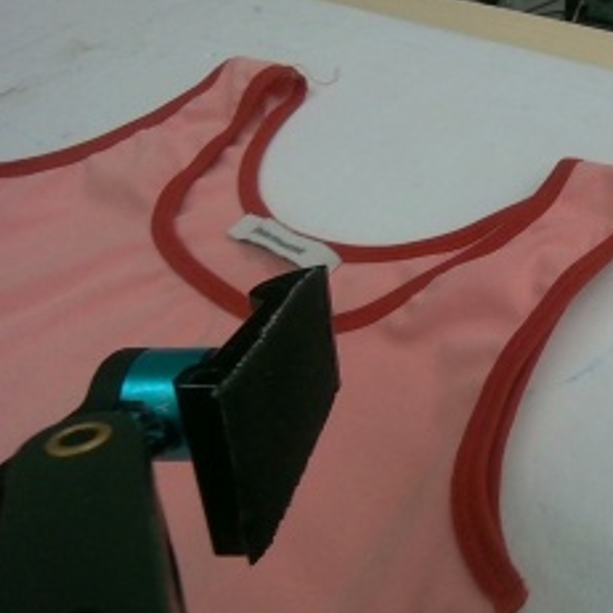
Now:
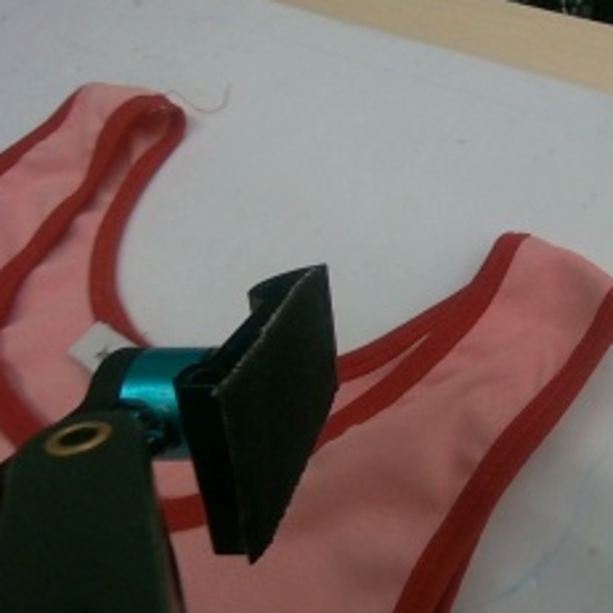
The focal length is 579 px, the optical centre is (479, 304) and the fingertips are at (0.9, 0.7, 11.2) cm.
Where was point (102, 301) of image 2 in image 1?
[250, 201]
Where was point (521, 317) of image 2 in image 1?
[576, 209]
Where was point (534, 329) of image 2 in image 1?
[585, 216]
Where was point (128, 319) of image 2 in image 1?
[271, 213]
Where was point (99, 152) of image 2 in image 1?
[243, 104]
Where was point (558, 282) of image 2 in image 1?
[604, 187]
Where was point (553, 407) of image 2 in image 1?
[602, 258]
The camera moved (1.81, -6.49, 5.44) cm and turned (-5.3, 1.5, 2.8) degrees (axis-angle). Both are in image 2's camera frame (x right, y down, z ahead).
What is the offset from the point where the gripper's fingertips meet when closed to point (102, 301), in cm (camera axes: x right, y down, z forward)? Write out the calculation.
Match in image 1: (250, 201)
Lens distortion: small
Corrected for the turn = (250, 201) rotated by (5.3, -1.5, -2.8) degrees = (221, 155)
Disparity in y = 155 − 301 = -146 px
Pixels from centre = 155 − 304 = -149 px
Depth = (focal length × move down − pixels from centre × move ahead) / disparity = (579 × (-6.49) − (-149) × 5.44) / (-146) = (-3757.71 − (-810.56)) / (-146) = -2947.15 / (-146) = 20.2 cm
Right of the camera = (x − centre x) × depth / focal length = (102 − 479) × 20.2 / 579 = -13.2 cm
Down from the camera = (y − centre y) × depth / focal length = (301 − 304) × 20.2 / 579 = -0.1 cm
Offset = (right, down, depth) − fingertips = (-13.2, -0.1, 20.2) − (0.9, 0.7, 11.2) = (-14.1, -0.8, 9.0) cm
If I closed now, would that point be between the fingertips? no
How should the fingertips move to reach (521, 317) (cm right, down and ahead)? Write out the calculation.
Match in image 1: (576, 209)
Lens distortion: small
Corrected for the turn = (576, 209) rotated by (5.3, -1.5, -2.8) degrees = (556, 149)
Disparity in y = 149 − 317 = -168 px
Pixels from centre = 149 − 304 = -155 px
Depth = (focal length × move down − pixels from centre × move ahead) / disparity = (579 × (-6.49) − (-155) × 5.44) / (-168) = (-3757.71 − (-843.2)) / (-168) = -2914.51 / (-168) = 17.3 cm
Right of the camera = (x − centre x) × depth / focal length = (521 − 479) × 17.3 / 579 = 1.3 cm
Down from the camera = (y − centre y) × depth / focal length = (317 − 304) × 17.3 / 579 = 0.4 cm
Offset = (right, down, depth) − fingertips = (1.3, 0.4, 17.3) − (0.9, 0.7, 11.2) = (0.4, -0.3, 6.1) cm
If I closed now, would that point be between the fingertips? no
